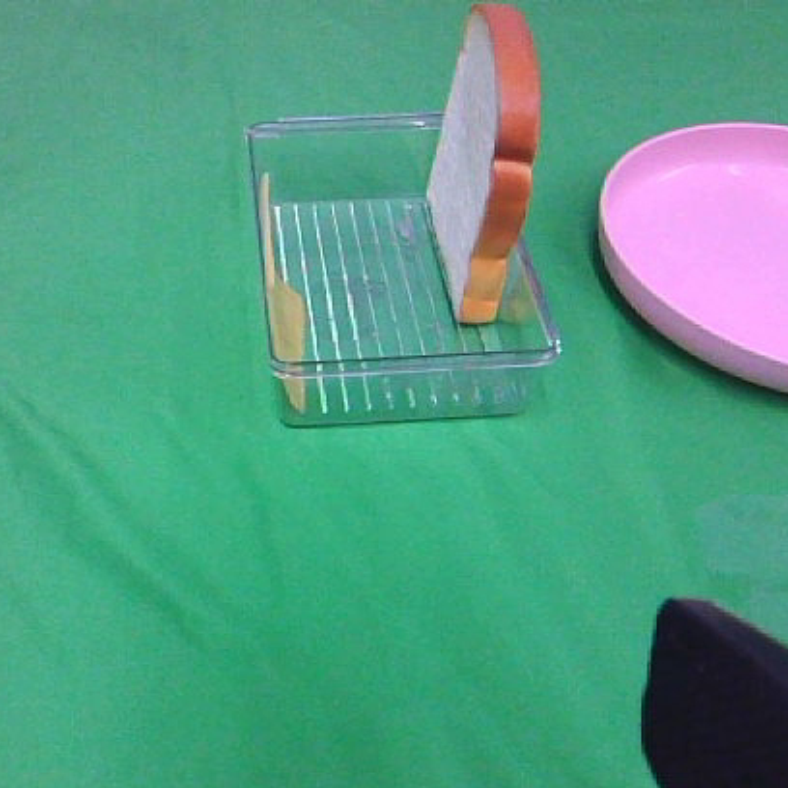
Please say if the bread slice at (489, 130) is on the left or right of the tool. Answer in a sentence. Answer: Relative to the gripper, the bread slice at (489, 130) is on the right.
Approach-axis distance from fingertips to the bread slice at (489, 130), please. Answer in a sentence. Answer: Measured along the approach axis, the fingertips are short of the bread slice at (489, 130) by 34.8 cm.
